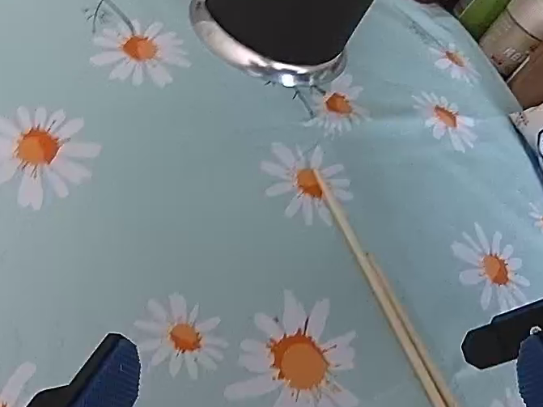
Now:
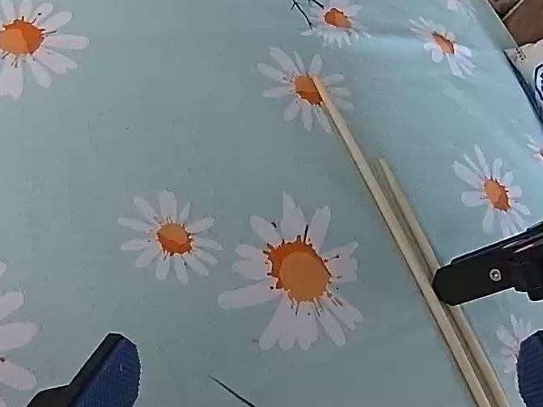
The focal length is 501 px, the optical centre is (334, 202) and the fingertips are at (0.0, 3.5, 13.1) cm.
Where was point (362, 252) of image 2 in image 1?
[359, 341]
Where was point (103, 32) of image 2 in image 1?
[115, 138]
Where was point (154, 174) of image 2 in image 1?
[165, 278]
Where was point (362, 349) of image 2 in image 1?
out of view
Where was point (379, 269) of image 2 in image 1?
[376, 355]
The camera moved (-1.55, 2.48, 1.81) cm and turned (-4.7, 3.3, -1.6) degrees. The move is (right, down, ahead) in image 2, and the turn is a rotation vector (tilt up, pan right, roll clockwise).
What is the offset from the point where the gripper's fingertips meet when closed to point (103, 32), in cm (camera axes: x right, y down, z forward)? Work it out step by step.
In image 1: (115, 138)
Lens distortion: too large to triangulate
Depth by eye ~ 20.6 cm
Right of the camera ~ -10.7 cm
Down from the camera ~ -7.9 cm
Offset = (right, down, depth) - fingertips = (-10.7, -7.9, 20.6) - (0.0, 3.5, 13.1) = (-10.7, -11.4, 7.5) cm
If I closed now, would that point be between the fingertips? no
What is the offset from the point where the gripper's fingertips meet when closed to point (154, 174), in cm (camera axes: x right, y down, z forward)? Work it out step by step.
In image 1: (165, 278)
Lens distortion: too large to triangulate
Depth by eye ~ 18.7 cm
Right of the camera ~ -7.1 cm
Down from the camera ~ -1.1 cm
Offset = (right, down, depth) - fingertips = (-7.1, -1.1, 18.7) - (0.0, 3.5, 13.1) = (-7.1, -4.6, 5.6) cm
If I closed now, would that point be between the fingertips? no
